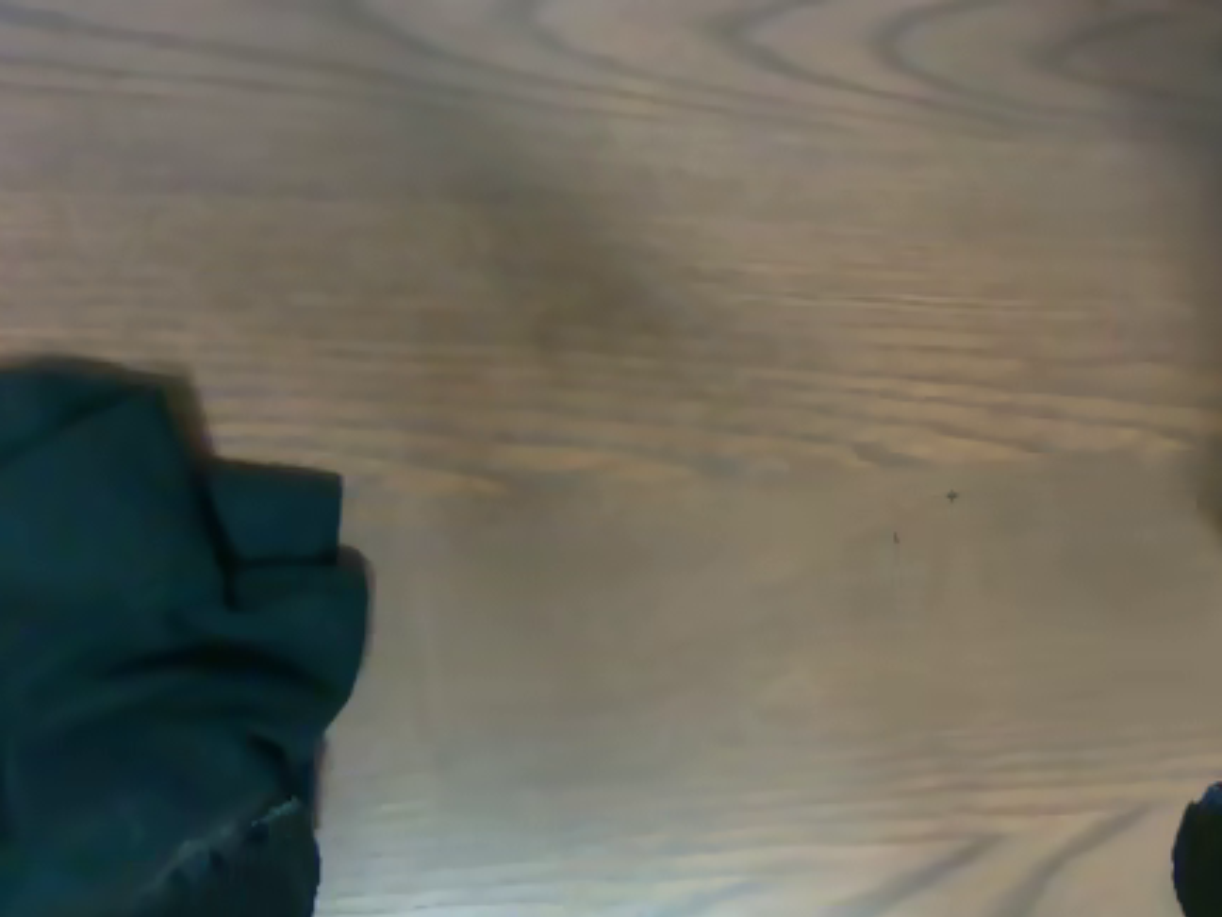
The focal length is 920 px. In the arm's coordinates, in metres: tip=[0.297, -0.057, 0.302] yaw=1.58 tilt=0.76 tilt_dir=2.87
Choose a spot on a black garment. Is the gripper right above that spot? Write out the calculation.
Black garment: at (106, 626)
Spot straight below the gripper: (555, 776)
Gap right in the image ≈ -0.161 m
Gap up in the image ≈ 0.048 m
Image right, in the arm's axes = (cos(yaw), sin(yaw)) = (cos(1.58), sin(1.58)) = (-0.009, 1.000)
Image up, in the arm's axes = (-sin(yaw), cos(yaw)) = (-1.000, -0.009)
Move = gap right · image right + gap up · image up = -0.161 · (-0.009, 1.000) + 0.048 · (-1.000, -0.009) = (-0.047, -0.161) m
Goal = tip + move = (0.297, -0.057) + (-0.047, -0.161) = (0.250, -0.218) m
Distance to move = √((-0.047)² + (-0.161)²) = 0.168 m
Lined up (within 0.02 m)? 0.168 ≥ 0.02, so no
